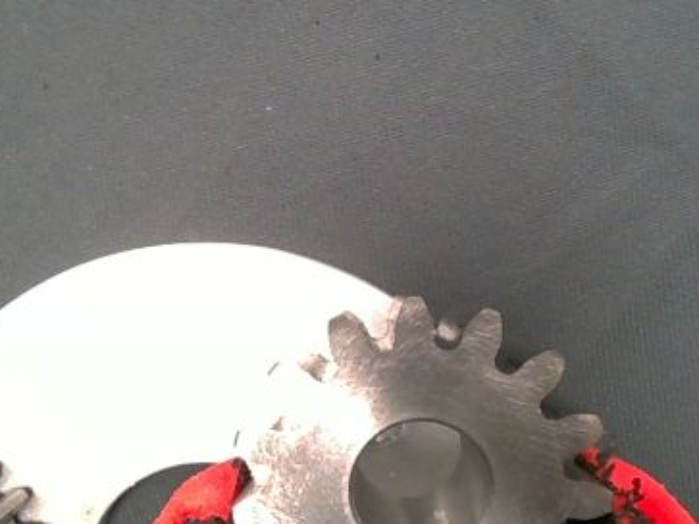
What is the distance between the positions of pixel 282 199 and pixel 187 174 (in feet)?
0.065

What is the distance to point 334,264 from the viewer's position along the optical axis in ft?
0.495

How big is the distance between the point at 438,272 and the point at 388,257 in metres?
0.011

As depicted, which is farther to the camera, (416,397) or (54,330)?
(54,330)

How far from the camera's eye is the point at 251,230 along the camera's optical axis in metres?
0.151

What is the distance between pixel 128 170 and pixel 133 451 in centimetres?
5.7

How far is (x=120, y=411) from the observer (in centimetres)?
14.6

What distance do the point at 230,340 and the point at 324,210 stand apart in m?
0.032

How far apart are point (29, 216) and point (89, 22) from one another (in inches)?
1.63

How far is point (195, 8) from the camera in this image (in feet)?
0.493

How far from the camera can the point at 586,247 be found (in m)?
0.149

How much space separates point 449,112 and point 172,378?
0.251 ft

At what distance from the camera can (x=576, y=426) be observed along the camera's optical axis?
79 mm

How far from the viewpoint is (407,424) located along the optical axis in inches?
3.58

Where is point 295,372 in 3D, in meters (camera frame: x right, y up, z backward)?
(-0.006, -0.012, -0.079)

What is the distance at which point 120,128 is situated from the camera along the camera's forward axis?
15.1 cm

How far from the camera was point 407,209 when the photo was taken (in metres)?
0.150

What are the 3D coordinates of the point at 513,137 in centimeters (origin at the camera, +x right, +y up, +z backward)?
(3.3, 2.5, -14.9)

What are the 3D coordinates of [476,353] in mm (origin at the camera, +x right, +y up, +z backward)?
(14, -10, -79)

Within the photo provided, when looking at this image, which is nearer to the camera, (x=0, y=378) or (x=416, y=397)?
(x=416, y=397)

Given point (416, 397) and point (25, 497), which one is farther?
point (25, 497)
